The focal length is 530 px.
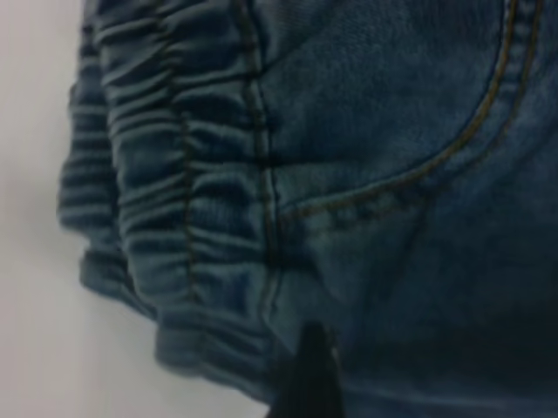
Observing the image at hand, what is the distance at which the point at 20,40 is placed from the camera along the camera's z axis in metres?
0.23

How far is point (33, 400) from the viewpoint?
0.918 feet

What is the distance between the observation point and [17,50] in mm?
227

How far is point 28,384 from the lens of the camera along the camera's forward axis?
0.914ft

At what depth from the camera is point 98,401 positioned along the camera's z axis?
0.27m

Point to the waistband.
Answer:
(174, 174)

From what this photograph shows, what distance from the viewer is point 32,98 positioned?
231 mm
